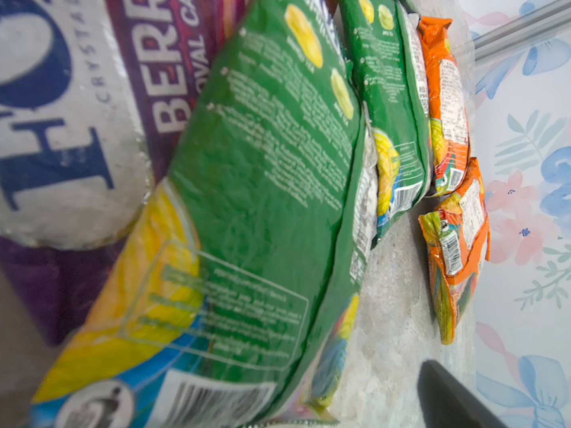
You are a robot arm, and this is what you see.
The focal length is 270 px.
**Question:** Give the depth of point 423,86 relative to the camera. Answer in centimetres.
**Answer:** Maybe 19.4 cm.

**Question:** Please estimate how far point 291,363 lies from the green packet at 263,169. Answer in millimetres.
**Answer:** My estimate is 57 mm.

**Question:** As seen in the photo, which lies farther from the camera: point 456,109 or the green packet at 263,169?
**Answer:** My answer is point 456,109.

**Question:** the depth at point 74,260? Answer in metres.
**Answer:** It's about 0.070 m away.

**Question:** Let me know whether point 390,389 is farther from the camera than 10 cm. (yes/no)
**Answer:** yes

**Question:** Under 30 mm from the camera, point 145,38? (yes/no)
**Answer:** no

